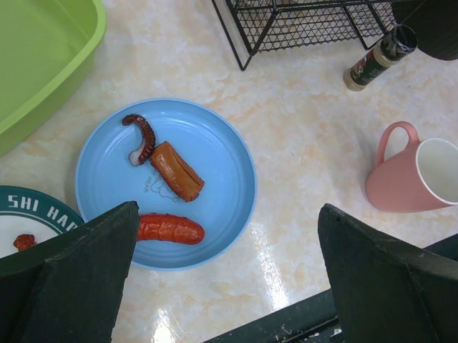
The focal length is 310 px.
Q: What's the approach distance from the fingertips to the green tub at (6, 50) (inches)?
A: 10.3 in
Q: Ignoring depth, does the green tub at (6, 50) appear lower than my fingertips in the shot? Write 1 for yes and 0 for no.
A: 0
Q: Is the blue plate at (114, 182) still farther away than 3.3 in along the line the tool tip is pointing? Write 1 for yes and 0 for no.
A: 1
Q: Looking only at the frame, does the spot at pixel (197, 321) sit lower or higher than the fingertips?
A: lower
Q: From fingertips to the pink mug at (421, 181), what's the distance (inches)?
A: 11.3 in
